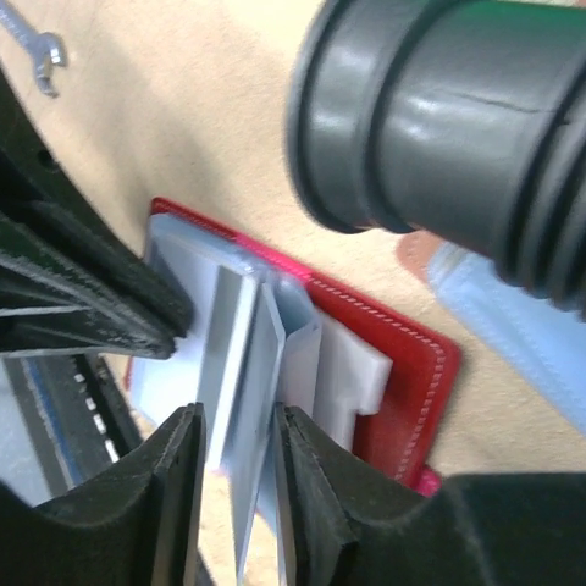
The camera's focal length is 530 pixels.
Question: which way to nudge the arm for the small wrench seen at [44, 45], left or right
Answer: Left

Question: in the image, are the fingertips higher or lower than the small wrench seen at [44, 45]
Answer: Lower

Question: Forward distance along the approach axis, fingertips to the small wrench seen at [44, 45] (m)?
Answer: 0.266 m

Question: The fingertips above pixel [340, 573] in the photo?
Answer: Yes

